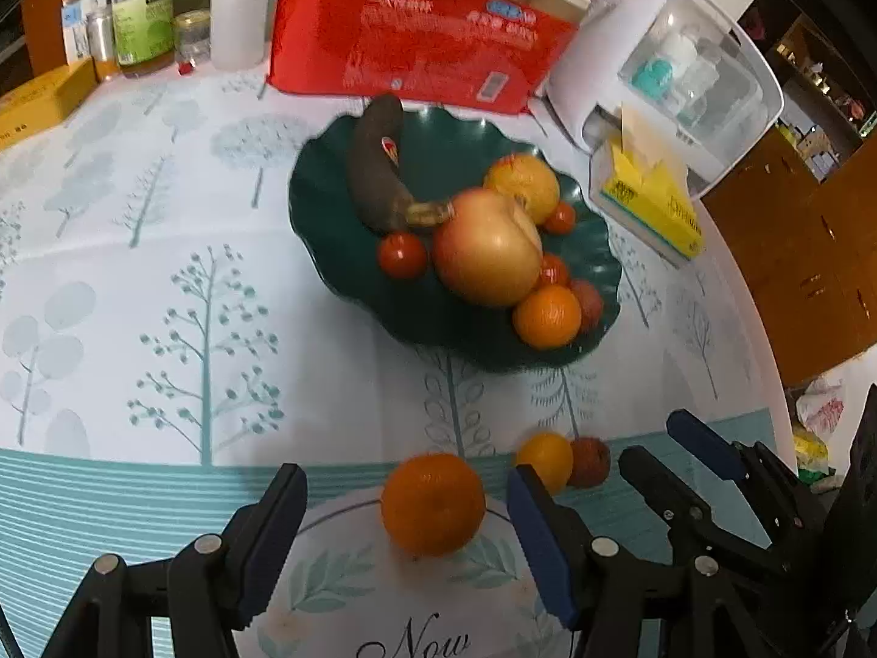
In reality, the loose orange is 45 mm wide.
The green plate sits 187 mm from the camera.
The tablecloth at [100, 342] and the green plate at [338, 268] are 144 mm apart.
